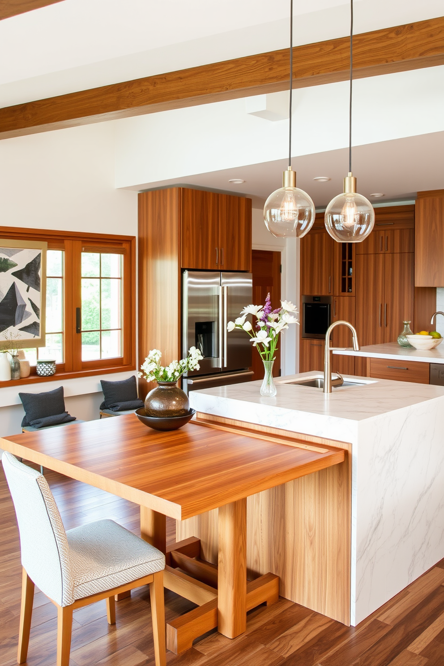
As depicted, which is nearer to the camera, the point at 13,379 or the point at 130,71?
the point at 130,71

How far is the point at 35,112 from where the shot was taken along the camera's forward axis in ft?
12.4

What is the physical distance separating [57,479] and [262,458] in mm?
2632

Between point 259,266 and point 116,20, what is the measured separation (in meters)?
4.41

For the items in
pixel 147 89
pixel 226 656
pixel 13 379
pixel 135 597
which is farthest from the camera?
pixel 13 379

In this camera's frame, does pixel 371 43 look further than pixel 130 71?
No

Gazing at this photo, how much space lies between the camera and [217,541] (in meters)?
2.96

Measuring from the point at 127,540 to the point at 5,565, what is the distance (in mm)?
1134

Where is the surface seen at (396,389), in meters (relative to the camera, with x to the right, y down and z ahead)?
(0.96, 0.31, 3.23)

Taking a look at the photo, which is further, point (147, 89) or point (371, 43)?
point (147, 89)

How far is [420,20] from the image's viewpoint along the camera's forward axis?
246 cm

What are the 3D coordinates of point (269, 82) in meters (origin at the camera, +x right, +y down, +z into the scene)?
(0.23, -1.22, 2.86)

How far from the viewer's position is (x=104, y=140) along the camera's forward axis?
543 centimetres

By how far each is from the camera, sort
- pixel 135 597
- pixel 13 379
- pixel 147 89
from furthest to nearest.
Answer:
1. pixel 13 379
2. pixel 147 89
3. pixel 135 597

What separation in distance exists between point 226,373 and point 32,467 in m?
2.01

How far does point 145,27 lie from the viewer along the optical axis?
2648mm

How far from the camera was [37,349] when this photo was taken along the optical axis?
16.7ft

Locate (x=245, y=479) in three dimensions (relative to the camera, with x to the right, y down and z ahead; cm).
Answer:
(8, 51, 203)

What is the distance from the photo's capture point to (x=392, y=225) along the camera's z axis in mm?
6234

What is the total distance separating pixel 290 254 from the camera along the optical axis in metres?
7.22

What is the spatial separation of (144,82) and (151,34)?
0.54m

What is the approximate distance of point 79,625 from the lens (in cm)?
246

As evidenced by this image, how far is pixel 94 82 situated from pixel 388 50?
5.42 ft
